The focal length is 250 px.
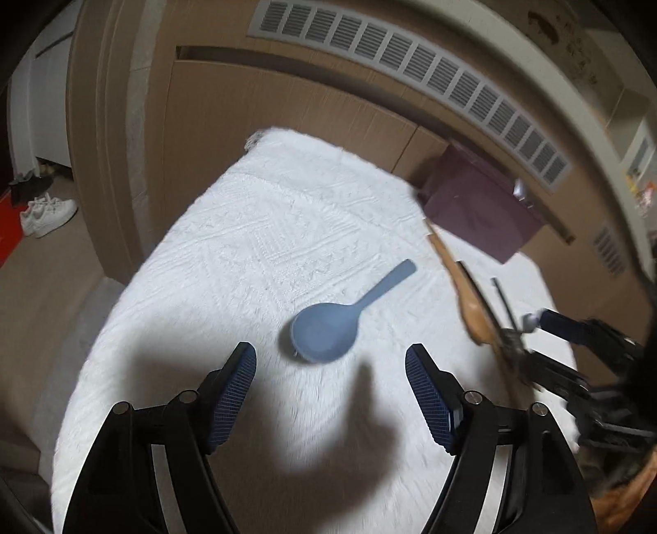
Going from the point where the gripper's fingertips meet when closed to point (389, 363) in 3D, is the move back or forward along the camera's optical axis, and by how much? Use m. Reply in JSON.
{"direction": "forward", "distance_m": 0.029}

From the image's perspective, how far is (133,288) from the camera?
0.406 ft

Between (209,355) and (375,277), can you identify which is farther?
(375,277)

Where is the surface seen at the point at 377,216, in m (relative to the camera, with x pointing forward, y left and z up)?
(0.268, -0.053, 0.066)

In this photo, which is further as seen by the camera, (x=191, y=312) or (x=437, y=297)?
(x=437, y=297)

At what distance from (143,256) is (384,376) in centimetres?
68.9

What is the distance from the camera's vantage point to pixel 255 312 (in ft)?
0.488

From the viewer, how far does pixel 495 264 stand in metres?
0.327

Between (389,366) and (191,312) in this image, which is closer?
(191,312)

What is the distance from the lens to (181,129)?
35.3 cm

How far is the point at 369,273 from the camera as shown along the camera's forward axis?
206 mm

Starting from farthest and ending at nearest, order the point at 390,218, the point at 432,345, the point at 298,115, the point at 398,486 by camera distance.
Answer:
the point at 298,115
the point at 390,218
the point at 432,345
the point at 398,486

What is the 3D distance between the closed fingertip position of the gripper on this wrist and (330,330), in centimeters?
2.2

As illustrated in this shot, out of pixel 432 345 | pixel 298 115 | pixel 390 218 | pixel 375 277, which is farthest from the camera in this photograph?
pixel 298 115

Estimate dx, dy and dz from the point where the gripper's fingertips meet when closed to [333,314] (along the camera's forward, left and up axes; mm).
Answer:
(31, -3, 11)

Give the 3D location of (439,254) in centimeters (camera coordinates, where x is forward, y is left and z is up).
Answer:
(26.6, -12.4, 2.5)

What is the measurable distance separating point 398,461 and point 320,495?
52 mm

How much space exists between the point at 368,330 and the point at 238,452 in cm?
11.4

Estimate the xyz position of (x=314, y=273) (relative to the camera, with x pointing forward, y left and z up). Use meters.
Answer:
(0.185, 0.011, 0.003)

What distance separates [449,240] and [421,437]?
0.249 metres

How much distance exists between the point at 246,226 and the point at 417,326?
156 mm

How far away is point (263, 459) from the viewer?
98 mm

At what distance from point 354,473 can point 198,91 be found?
52.1 centimetres

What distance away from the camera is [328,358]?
14.1 cm

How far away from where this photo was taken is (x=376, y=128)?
12.92 inches

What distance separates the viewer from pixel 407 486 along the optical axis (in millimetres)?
106

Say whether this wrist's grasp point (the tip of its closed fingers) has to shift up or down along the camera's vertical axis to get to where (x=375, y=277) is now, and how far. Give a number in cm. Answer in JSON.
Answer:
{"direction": "up", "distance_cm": 3.5}
